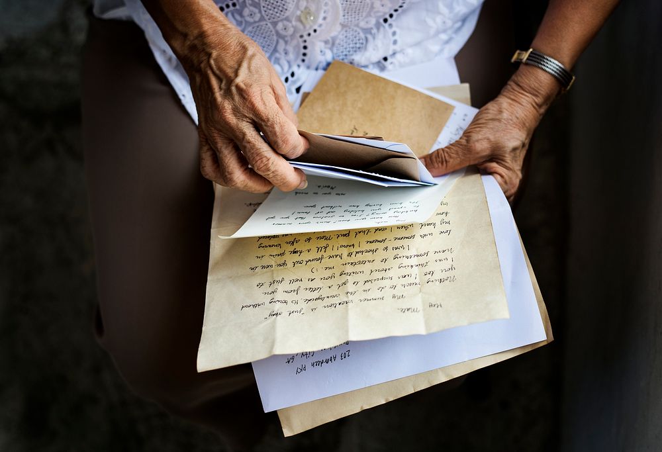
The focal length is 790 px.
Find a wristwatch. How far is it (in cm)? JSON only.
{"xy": [545, 66], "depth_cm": 62.4}
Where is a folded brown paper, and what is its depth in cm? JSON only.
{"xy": [373, 108], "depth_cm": 63.9}
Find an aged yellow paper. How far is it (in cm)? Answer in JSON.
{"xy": [349, 283], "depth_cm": 55.5}
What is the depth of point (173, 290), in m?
0.656
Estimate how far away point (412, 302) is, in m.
0.541
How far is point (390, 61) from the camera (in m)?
0.676
